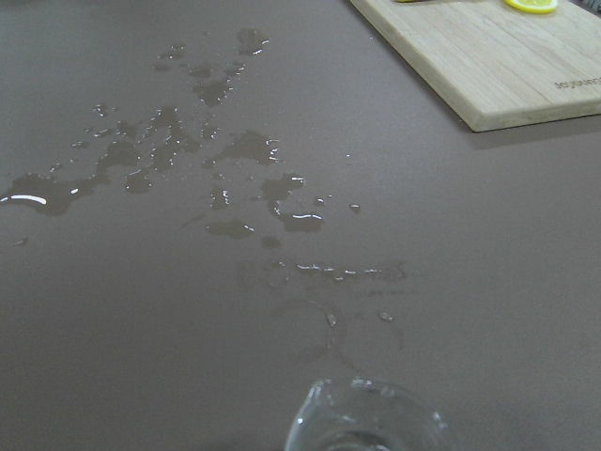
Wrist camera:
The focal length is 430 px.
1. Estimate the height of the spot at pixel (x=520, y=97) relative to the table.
1.8 centimeters.
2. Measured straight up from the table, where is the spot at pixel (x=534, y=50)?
1.8 centimeters.
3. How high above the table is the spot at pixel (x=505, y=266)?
0.0 centimeters.
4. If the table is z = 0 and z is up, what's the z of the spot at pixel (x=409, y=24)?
1.8 centimeters.
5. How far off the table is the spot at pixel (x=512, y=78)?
1.8 centimeters.
